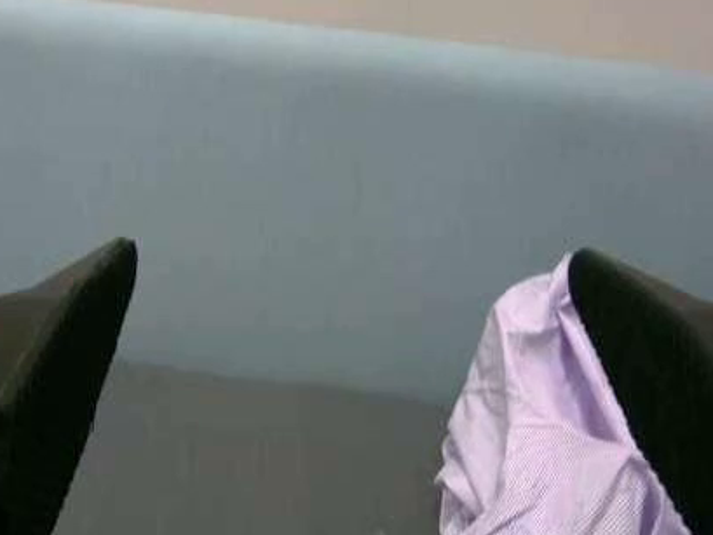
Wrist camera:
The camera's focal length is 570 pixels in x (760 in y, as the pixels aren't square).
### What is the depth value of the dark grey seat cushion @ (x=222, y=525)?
Approximately 521 millimetres

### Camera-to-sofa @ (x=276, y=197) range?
Approximately 766 millimetres

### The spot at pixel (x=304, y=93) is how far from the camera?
Approximately 736 millimetres

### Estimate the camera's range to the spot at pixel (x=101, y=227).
Approximately 770 millimetres

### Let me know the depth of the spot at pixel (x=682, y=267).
Approximately 793 millimetres

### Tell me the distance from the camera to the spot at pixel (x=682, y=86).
Approximately 753 millimetres

